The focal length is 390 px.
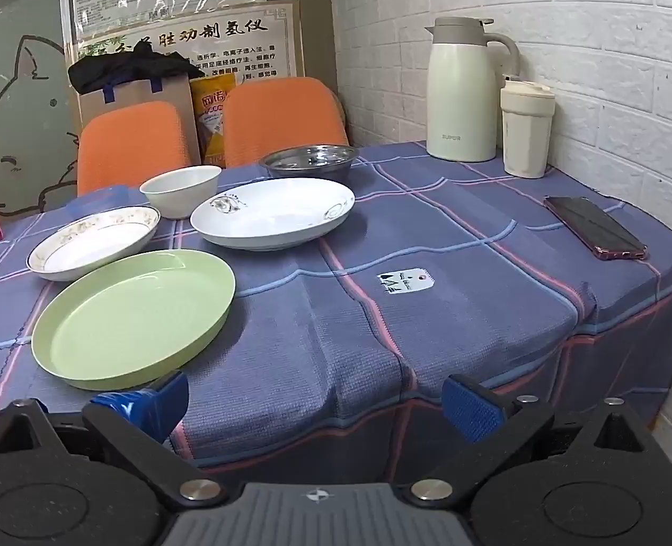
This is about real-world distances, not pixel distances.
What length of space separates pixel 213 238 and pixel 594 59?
55.5 centimetres

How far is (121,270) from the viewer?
1.119ft

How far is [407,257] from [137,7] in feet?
4.92

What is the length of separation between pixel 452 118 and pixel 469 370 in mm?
500

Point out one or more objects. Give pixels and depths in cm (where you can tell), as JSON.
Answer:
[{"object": "steel bowl", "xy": [310, 159]}, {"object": "blue plastic bowl", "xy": [100, 196]}, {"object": "green plate", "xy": [135, 317], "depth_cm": 29.1}, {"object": "phone", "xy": [596, 227], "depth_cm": 36.7}, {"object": "white bowl", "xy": [181, 191], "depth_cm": 44.5}, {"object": "white thermos jug", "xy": [466, 89], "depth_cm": 57.6}]

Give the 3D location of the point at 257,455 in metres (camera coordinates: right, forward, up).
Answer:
(-0.045, 0.210, -0.106)

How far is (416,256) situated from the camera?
34.8 centimetres

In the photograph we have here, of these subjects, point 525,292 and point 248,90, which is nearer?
point 525,292

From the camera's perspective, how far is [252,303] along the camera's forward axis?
302mm

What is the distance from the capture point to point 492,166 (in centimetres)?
60.2

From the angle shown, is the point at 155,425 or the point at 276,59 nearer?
the point at 155,425

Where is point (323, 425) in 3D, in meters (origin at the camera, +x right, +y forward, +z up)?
(-0.007, 0.217, -0.088)

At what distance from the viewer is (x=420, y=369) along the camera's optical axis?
22.9 cm

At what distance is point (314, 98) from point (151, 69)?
579mm

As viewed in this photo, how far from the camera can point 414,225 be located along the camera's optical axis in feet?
1.34

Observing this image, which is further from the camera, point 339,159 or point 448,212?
point 339,159

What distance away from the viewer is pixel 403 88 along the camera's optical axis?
0.99 metres

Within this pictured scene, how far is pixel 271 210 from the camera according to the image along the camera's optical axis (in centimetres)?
46.7
